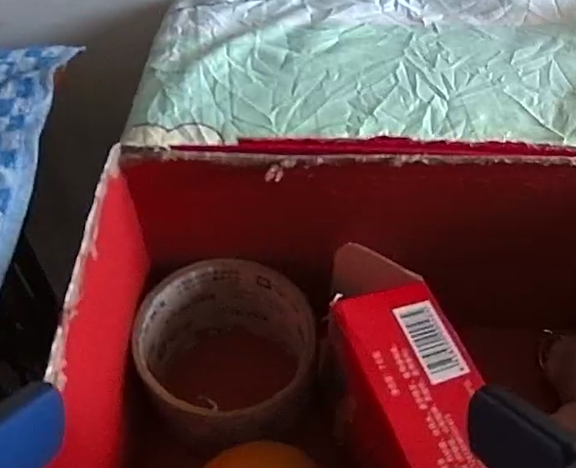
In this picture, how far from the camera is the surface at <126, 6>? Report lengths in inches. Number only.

23.3

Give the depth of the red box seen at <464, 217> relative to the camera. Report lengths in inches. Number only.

10.1

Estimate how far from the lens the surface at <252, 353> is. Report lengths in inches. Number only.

12.4

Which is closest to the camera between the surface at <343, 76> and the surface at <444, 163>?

surface at <444, 163>

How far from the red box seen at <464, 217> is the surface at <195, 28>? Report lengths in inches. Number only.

14.0

